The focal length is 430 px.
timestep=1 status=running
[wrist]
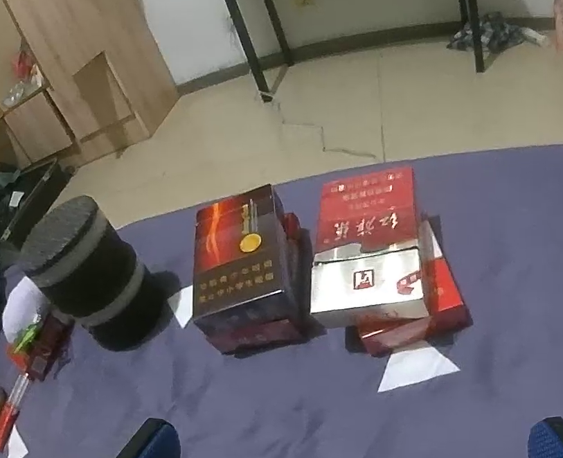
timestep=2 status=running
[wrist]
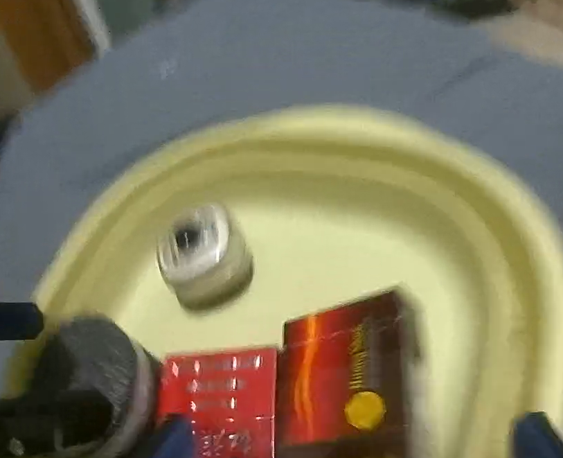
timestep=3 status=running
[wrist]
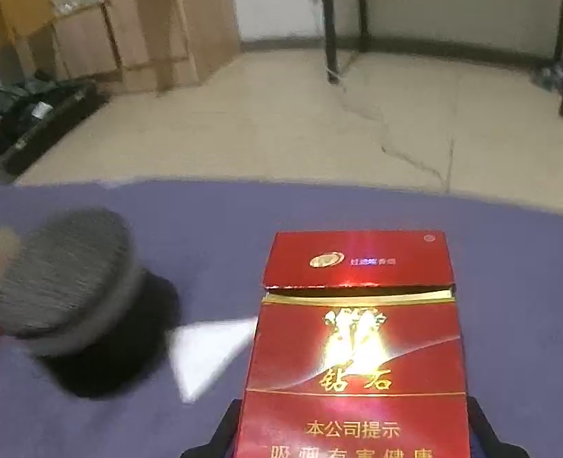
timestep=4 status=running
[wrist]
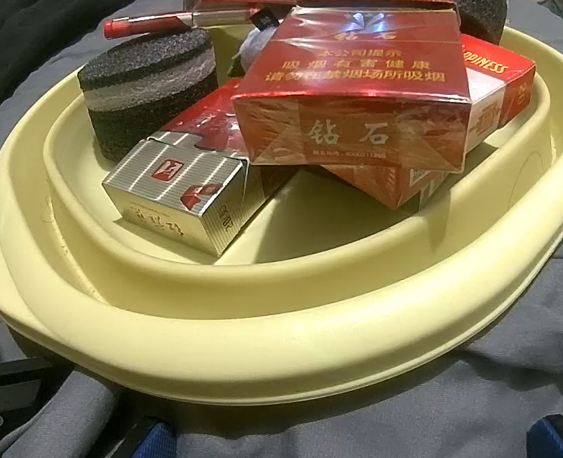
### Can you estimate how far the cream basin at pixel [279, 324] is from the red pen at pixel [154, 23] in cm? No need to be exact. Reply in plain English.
Looks like 19 cm.

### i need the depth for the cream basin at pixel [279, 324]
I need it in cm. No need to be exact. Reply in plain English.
The depth is 8 cm.

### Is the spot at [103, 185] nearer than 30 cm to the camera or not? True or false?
True

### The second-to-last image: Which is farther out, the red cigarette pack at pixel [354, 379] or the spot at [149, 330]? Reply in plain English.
The spot at [149, 330], by depth.

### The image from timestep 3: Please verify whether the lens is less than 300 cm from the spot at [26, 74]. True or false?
True

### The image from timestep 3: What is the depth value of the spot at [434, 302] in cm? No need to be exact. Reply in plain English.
11 cm from the camera.

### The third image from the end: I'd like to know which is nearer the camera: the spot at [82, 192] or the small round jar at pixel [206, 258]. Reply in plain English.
The closer one is the small round jar at pixel [206, 258].

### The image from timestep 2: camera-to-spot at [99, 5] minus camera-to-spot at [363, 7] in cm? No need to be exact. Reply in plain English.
It's 89 cm farther away.

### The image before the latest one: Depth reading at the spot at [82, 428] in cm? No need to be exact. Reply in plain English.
Estimated at 19 cm.

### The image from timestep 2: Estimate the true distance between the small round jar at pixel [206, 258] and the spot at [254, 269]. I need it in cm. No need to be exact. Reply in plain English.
Close to 3 cm.

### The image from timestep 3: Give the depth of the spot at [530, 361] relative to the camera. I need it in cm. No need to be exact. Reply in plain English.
It's about 17 cm away.

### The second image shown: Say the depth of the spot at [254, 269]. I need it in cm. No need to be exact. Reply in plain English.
I'd estimate 25 cm.

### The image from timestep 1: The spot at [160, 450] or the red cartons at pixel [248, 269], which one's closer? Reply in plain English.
That's the spot at [160, 450].

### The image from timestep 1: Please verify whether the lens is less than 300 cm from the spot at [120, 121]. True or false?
True

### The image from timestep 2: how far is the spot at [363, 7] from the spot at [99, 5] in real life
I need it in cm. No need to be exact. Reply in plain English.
It comes to 131 cm.

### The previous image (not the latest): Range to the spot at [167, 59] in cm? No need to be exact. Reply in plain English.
The spot at [167, 59] sits about 154 cm away.

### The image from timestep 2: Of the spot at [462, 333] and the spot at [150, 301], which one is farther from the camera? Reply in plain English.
The farther one is the spot at [150, 301].

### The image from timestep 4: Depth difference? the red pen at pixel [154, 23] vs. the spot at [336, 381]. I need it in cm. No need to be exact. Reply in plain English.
That's about 12 cm.

